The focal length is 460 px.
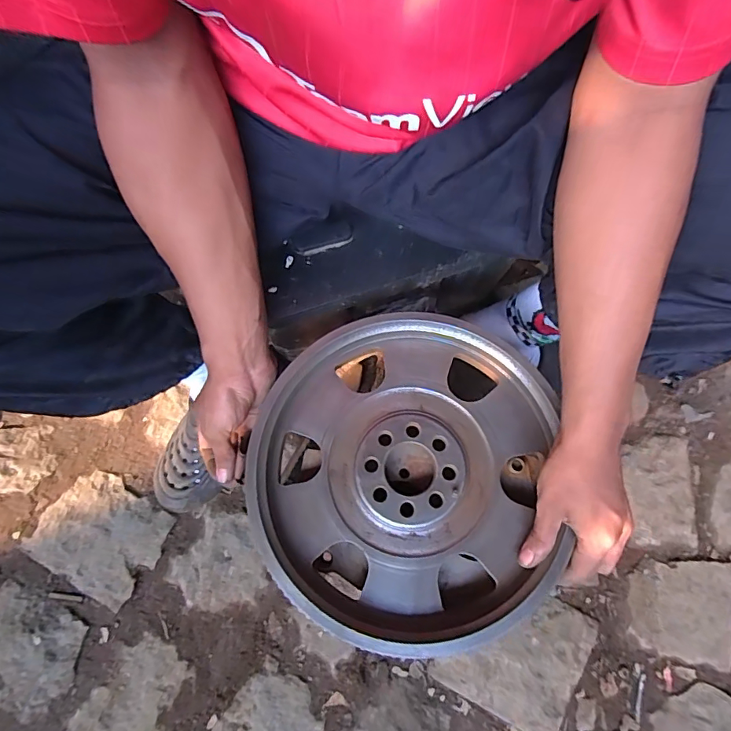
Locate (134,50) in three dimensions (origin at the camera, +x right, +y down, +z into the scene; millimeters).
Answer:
(-147, -201, 295)

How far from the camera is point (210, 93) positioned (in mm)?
334

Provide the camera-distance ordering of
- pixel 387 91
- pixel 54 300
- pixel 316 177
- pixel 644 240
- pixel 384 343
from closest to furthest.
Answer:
pixel 387 91 → pixel 644 240 → pixel 54 300 → pixel 316 177 → pixel 384 343

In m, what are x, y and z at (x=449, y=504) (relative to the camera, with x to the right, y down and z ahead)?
(0.082, 0.134, 0.447)

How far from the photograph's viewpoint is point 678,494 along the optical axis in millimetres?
713

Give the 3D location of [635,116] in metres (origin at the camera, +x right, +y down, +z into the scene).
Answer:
(0.170, -0.157, 0.292)

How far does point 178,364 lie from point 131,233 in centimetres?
20.2

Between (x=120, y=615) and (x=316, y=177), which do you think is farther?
(x=120, y=615)

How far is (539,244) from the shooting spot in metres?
0.404

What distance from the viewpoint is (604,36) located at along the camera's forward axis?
0.880 feet

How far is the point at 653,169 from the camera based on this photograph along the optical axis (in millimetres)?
299

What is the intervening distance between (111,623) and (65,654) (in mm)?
67

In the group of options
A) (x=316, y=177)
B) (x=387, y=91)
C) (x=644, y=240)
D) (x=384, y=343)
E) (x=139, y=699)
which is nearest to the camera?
(x=387, y=91)

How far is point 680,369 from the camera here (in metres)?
0.486

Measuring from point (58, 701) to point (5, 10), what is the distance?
2.649 ft

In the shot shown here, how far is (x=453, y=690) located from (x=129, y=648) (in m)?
0.470

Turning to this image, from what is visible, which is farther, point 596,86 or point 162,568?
point 162,568

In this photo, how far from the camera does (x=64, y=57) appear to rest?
0.343 m

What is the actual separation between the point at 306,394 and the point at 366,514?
0.135 metres

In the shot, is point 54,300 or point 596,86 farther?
point 54,300

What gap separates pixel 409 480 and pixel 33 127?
1.405ft

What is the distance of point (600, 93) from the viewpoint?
0.975 ft

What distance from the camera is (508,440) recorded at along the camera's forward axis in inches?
18.42
